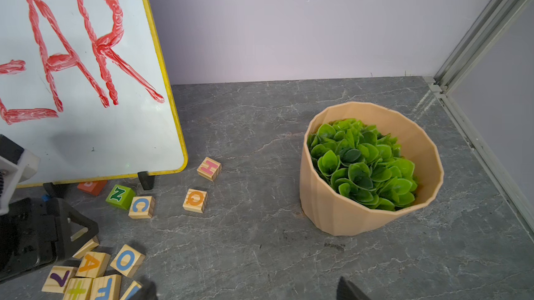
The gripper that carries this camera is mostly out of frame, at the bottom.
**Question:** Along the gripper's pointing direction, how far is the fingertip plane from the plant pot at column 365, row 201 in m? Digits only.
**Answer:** 0.107

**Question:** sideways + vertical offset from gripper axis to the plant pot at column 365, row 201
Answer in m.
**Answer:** right by 0.113 and down by 0.021

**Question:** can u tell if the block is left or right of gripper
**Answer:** left

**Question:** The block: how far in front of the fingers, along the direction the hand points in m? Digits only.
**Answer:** 0.137

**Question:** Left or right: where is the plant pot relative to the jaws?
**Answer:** right

